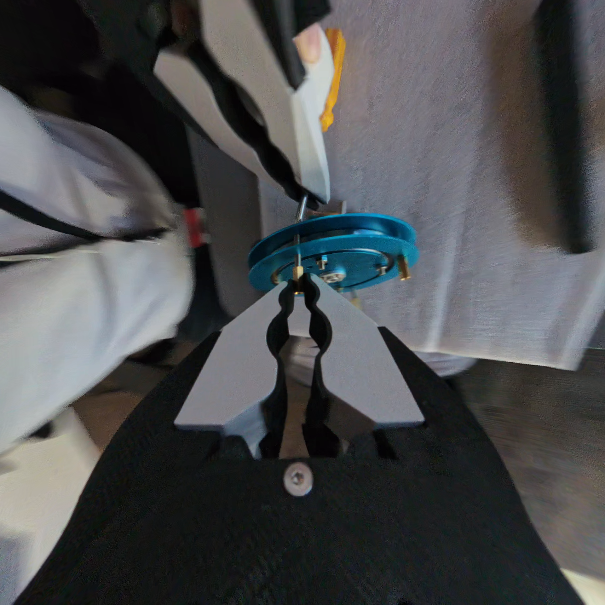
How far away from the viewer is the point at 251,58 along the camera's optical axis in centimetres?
9.7

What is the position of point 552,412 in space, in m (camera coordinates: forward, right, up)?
(0.976, 0.962, -0.424)

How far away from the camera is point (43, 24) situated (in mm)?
257

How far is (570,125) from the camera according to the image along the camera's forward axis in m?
0.157

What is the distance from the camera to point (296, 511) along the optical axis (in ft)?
0.150

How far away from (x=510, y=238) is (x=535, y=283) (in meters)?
0.044

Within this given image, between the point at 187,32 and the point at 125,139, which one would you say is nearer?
the point at 187,32

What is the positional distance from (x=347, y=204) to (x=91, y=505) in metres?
0.222

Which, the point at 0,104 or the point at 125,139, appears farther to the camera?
the point at 125,139

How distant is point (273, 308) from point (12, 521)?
2.191m

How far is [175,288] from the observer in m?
0.369

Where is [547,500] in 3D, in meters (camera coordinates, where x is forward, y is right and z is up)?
(1.132, 1.094, -0.885)

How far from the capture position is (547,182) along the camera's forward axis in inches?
7.07

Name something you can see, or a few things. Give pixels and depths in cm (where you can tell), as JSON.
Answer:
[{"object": "screwdriver handle", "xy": [334, 82]}, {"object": "brass standoff", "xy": [298, 278], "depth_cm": 13.4}]

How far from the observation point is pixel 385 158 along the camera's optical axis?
197mm

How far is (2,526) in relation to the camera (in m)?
1.230

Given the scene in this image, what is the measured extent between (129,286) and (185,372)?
28.7cm

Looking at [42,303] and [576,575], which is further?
[576,575]
